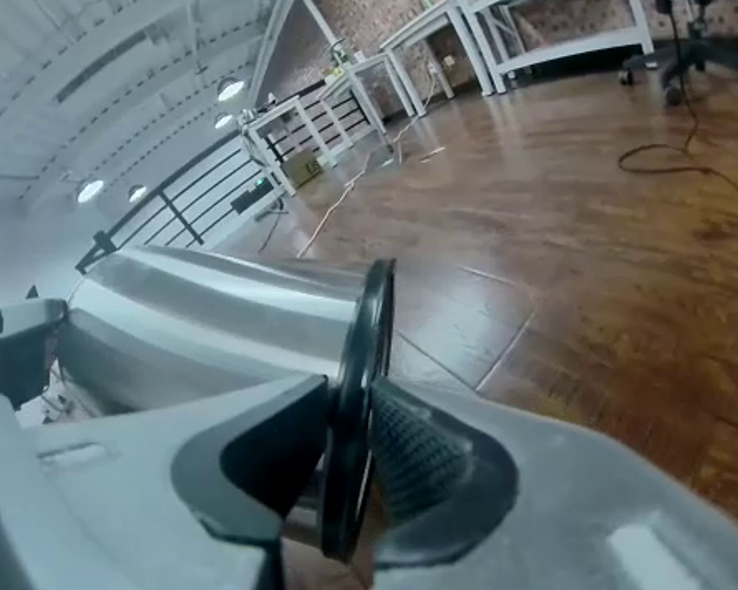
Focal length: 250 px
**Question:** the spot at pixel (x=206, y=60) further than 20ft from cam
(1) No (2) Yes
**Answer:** 1

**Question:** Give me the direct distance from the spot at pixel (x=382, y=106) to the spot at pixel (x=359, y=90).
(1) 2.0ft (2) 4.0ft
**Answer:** 2

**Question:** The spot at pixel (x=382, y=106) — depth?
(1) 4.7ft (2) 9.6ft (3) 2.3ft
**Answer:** 2

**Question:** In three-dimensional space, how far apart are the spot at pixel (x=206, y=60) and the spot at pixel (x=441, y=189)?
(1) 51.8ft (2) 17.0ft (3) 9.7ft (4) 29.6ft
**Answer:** 2

